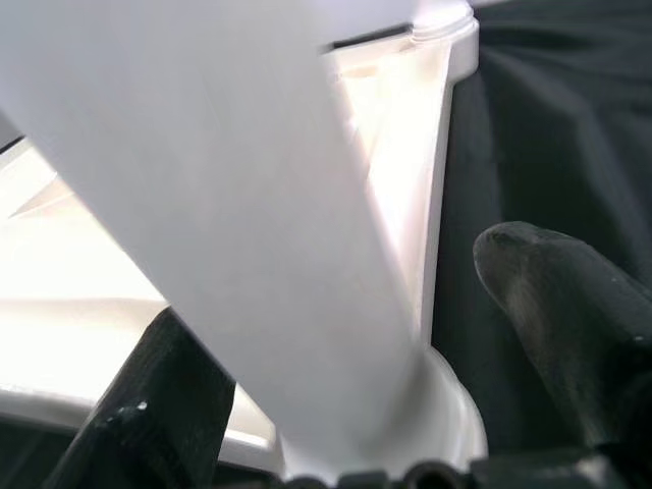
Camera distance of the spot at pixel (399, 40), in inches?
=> From where the picture was taken, the spot at pixel (399, 40) is about 16.9 inches away.
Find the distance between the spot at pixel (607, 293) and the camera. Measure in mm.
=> The spot at pixel (607, 293) has a depth from the camera of 64 millimetres.
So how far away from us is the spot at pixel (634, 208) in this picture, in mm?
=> The camera is separated from the spot at pixel (634, 208) by 229 millimetres.
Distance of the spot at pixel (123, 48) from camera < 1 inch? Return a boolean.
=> False
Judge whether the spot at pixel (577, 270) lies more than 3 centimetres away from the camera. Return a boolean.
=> True
